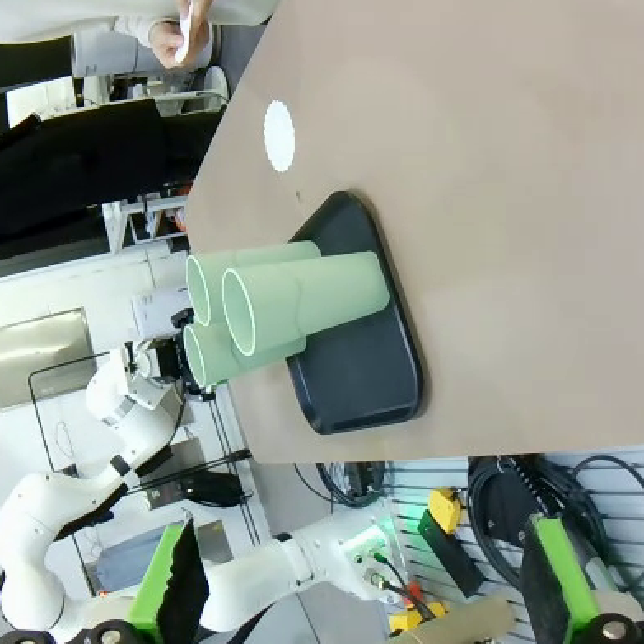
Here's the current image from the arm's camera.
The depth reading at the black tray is 73 centimeters.
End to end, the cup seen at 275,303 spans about 17 centimeters.
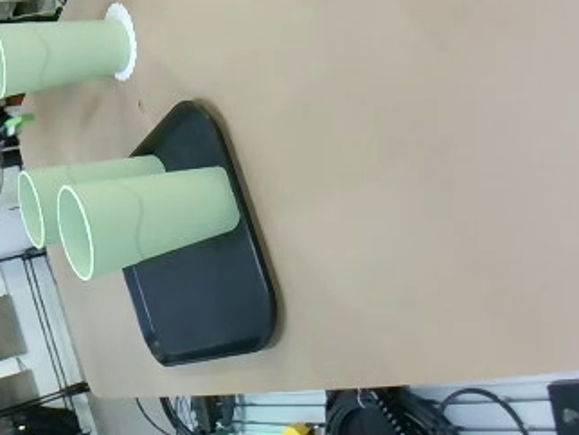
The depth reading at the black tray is 73 centimeters.
